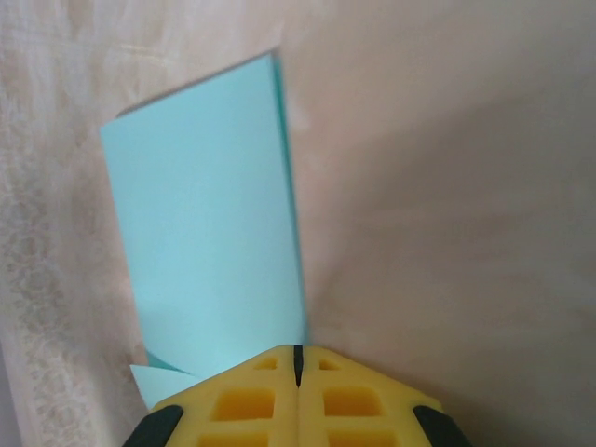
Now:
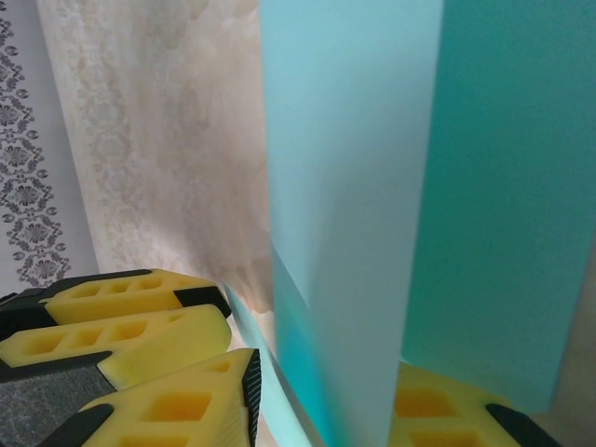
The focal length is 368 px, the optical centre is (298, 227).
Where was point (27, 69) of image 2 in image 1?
out of view
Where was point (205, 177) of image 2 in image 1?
[95, 274]
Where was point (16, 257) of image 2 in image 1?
out of view
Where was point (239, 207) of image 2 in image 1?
[122, 299]
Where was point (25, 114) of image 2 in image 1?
out of view
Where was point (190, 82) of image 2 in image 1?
[78, 195]
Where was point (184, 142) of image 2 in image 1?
[78, 244]
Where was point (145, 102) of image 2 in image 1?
[46, 210]
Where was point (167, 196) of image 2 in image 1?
[68, 294]
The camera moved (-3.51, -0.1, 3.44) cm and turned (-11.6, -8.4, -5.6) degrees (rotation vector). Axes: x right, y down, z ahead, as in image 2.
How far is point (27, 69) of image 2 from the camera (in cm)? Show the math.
Match in image 1: out of view, so can't triangulate
Depth: about 53.8 cm
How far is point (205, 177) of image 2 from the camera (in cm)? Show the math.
Match in image 1: (95, 274)
Lens distortion: small
Corrected for the turn = (95, 274) rotated by (11.6, 8.4, 5.6) degrees = (161, 182)
Shift in x = 161 - 205 = -44 px
Pixels from centre = 161 - 298 = -137 px
Depth = (focal length * move right - pixels from centre * move ahead) / shift = (368 * (-3.51) - (-137) * 3.44) / (-44) = (-1291.68 - (-471.28)) / (-44) = -820.4 / (-44) = 18.6 cm
